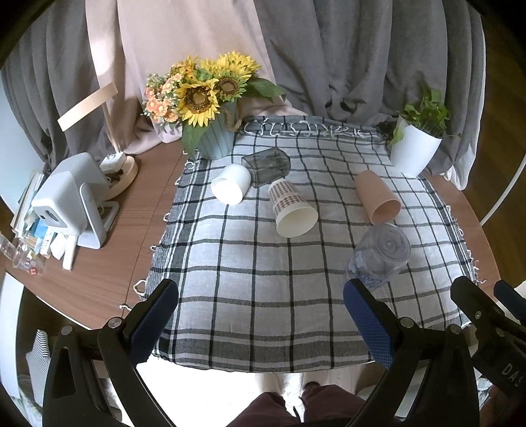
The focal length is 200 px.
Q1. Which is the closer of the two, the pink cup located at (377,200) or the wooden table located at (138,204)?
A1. pink cup

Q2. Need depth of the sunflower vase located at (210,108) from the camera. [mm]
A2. 327

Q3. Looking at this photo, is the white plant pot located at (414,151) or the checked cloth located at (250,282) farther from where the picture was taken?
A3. white plant pot

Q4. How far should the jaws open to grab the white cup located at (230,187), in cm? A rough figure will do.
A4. 9

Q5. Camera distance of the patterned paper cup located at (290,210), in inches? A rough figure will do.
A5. 12

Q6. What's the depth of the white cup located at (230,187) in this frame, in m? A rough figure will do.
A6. 0.38

